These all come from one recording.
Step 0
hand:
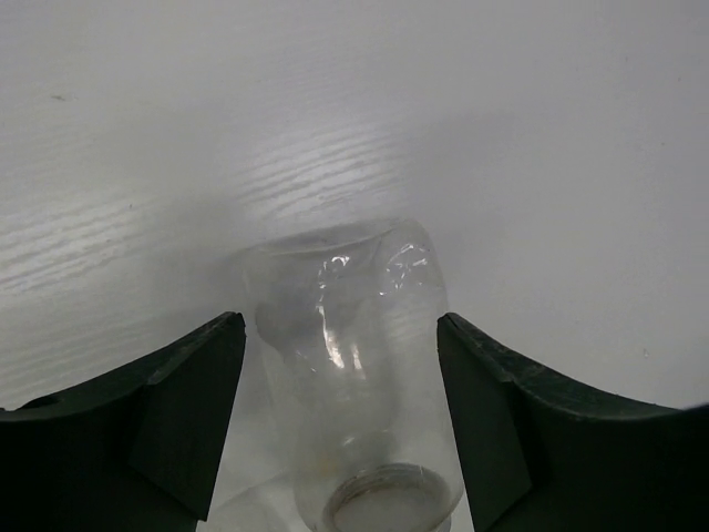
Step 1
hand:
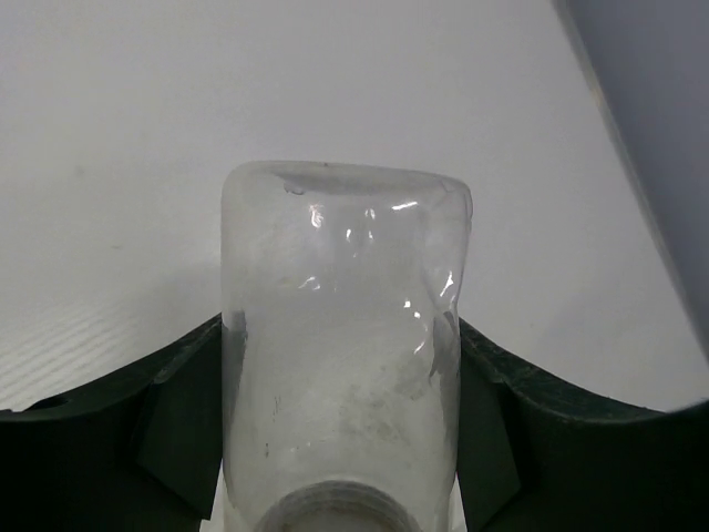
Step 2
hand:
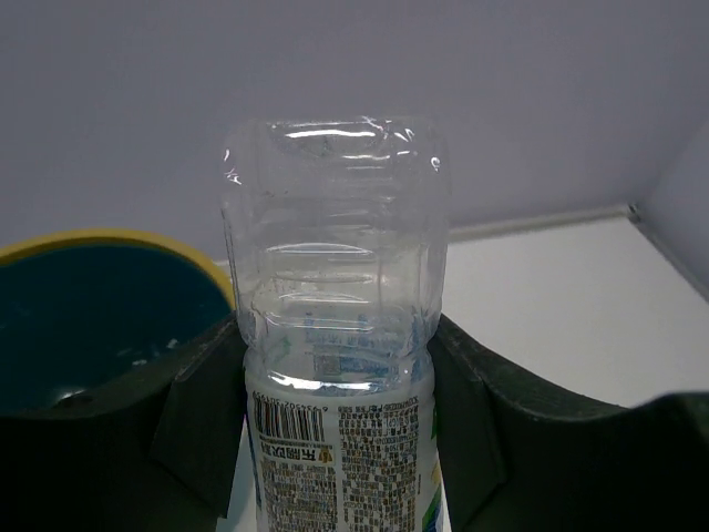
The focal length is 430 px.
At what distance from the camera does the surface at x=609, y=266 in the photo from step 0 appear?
It's roughly 25.2 cm from the lens.
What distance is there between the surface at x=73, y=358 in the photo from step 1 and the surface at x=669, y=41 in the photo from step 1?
That's roughly 56.7 cm.
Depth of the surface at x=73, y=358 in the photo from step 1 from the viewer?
Roughly 24.7 cm.
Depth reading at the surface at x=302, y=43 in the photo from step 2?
Roughly 48.6 cm from the viewpoint.
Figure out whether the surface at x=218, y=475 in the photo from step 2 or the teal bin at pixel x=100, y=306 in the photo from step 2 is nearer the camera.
the surface at x=218, y=475 in the photo from step 2
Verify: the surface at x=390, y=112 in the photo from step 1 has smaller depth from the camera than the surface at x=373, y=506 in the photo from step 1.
No
